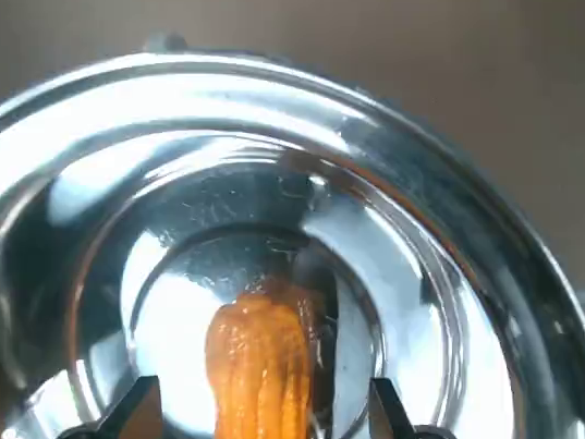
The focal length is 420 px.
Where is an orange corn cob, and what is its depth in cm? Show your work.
Position in the image: (263, 368)
Opposite edges: (210, 389), (312, 389)
Size in pixels = 312 − 210 = 102 px
Real size ≈ 4.4 cm
Depth = focal length × real size / size in pixels = 420 × 4.4 / 102 = 18.1 cm
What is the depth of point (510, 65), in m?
0.23
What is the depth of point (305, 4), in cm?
23.9
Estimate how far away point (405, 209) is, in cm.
12.5
